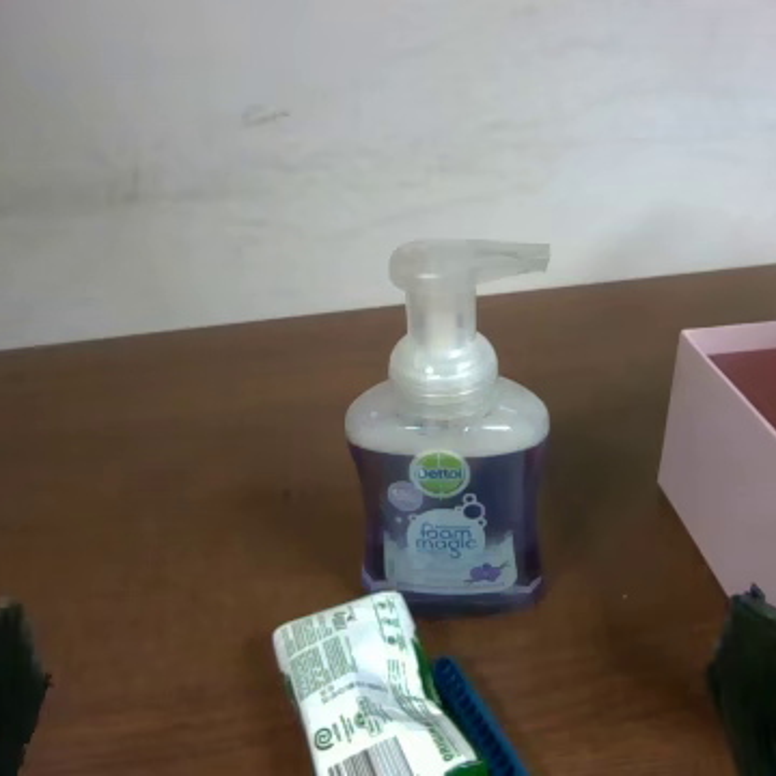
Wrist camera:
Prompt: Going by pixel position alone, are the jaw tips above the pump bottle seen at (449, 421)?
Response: no

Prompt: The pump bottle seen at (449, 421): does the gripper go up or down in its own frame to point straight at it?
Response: down

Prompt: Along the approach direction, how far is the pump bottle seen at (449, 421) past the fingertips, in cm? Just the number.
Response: 16.1

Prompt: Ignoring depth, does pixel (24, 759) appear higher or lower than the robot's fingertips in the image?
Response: lower

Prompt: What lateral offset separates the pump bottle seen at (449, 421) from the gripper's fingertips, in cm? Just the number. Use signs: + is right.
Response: 2.6

